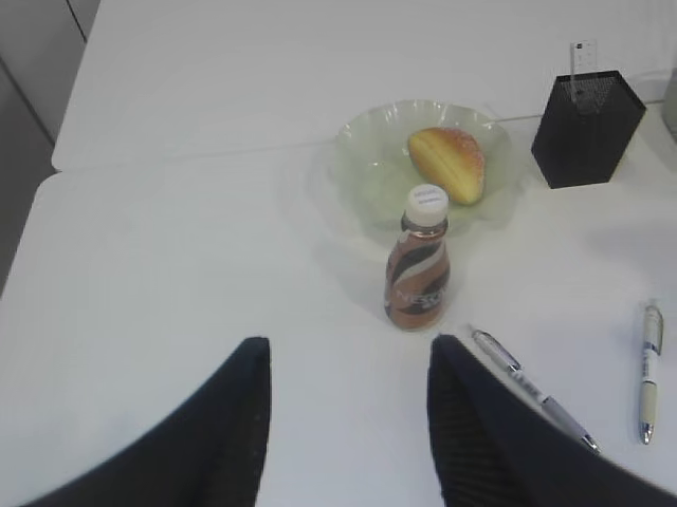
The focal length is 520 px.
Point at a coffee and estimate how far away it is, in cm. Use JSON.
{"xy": [420, 270], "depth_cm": 42.9}
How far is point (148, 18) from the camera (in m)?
0.907
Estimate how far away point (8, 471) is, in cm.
43.8
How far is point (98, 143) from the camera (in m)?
0.703
